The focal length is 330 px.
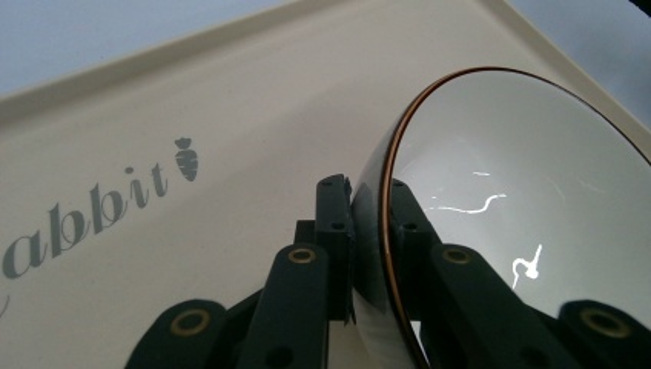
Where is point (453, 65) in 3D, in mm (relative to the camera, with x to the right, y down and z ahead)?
(82, -77, 214)

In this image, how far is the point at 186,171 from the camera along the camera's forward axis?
0.443 feet

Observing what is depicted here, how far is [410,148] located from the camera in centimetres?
11.3

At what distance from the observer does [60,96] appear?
0.127 metres

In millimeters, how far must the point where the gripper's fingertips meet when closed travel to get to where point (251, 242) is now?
45

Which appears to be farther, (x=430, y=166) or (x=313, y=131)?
(x=313, y=131)

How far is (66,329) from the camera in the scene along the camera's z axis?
4.07 inches

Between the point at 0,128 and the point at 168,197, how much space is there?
0.062 metres

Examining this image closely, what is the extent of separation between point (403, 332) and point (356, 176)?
0.101 m

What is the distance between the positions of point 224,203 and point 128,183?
3.7 cm

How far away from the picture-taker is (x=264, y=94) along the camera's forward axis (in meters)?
0.162

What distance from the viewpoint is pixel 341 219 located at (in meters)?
0.076

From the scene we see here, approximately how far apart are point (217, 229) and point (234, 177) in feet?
0.077

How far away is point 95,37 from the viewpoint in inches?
5.95

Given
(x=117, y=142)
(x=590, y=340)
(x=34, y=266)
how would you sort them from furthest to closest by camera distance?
(x=117, y=142) > (x=34, y=266) > (x=590, y=340)

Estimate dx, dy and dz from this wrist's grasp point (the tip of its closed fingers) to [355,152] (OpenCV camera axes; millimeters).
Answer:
(5, -23, 50)

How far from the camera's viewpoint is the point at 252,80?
163 millimetres

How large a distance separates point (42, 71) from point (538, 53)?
0.297m

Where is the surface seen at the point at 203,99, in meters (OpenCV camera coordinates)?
(-0.056, -0.039, 0.151)

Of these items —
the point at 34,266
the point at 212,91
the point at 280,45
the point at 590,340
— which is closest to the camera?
the point at 590,340

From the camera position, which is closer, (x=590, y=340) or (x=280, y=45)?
(x=590, y=340)

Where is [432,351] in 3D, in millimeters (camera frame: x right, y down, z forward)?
(21, 33, 65)

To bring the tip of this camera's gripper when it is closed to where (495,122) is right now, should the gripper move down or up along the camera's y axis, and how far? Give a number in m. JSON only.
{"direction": "up", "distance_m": 0.027}

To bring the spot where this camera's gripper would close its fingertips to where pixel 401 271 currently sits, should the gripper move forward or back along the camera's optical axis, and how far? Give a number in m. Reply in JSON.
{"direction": "back", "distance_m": 0.044}

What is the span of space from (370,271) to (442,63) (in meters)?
0.180

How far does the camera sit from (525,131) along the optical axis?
0.107 metres

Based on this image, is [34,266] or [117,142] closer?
[34,266]
